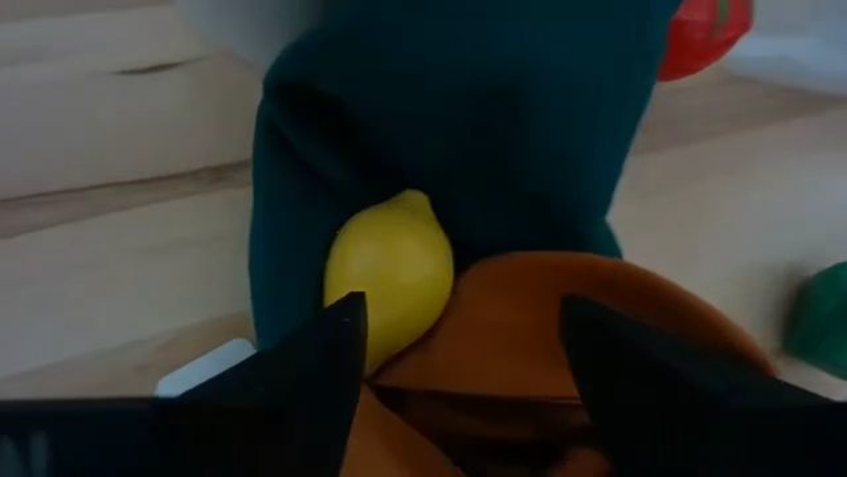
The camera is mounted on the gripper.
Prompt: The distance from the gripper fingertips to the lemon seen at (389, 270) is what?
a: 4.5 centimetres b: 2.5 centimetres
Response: b

